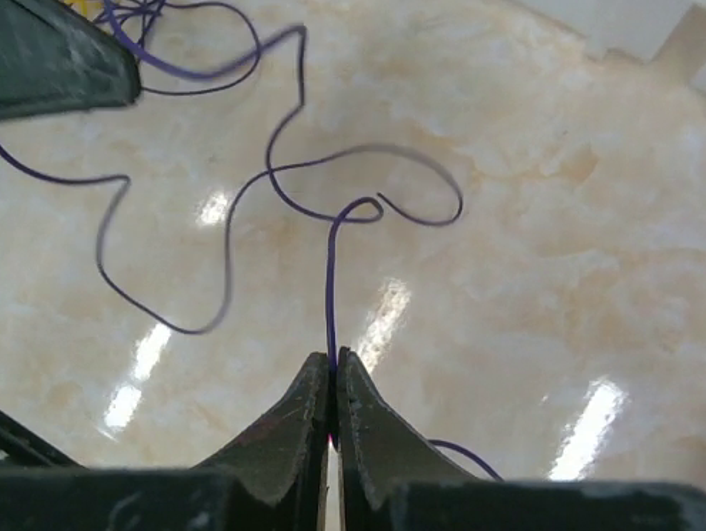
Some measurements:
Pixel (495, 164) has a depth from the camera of 11.6 inches.
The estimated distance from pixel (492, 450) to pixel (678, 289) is 4.8 inches.
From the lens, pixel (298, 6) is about 12.9 inches away.
